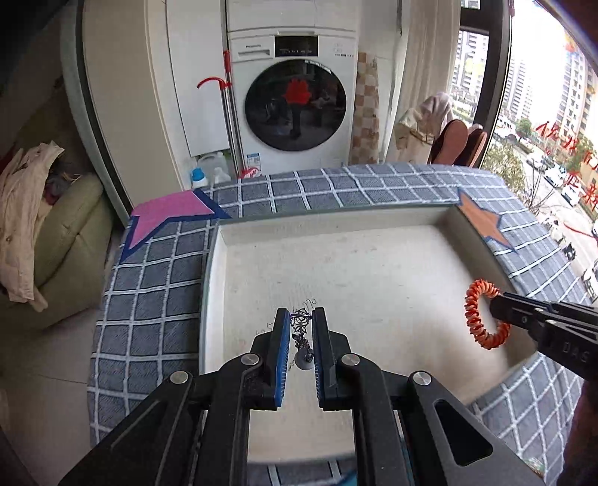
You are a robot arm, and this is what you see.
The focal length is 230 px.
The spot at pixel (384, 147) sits 127.7 cm from the camera.
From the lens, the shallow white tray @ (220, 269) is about 20.9 cm away.
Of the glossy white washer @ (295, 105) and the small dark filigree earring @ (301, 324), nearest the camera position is the small dark filigree earring.
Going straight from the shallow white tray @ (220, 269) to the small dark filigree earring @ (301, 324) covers 11.3 cm.
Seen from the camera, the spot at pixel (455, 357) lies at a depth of 15.7 cm.
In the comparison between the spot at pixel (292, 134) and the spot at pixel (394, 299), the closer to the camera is the spot at pixel (394, 299).
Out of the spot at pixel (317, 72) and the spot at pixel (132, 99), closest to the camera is the spot at pixel (132, 99).
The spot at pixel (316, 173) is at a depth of 34.1 cm.
